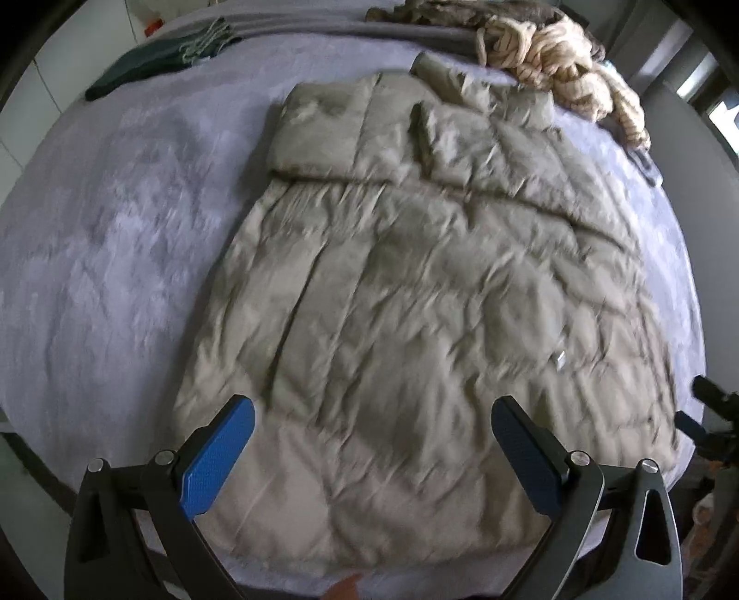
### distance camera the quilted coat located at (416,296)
Approx. 0.206 m

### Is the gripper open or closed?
The gripper is open, with its two fingers set wide apart.

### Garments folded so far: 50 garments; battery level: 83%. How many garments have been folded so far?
50 garments

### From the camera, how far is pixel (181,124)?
Approx. 0.260 m

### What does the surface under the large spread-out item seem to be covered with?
It seems to be covered with a soft, greyish-purple fabric.

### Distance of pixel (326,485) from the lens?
Approx. 0.157 m

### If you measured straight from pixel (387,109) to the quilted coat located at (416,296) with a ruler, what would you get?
Approx. 0.246 m

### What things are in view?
A beige quilted coat, a greyish-purple cloth surface, dark green fabric, a bunched-up pale cloth, and black gripper fingers with blue pads.

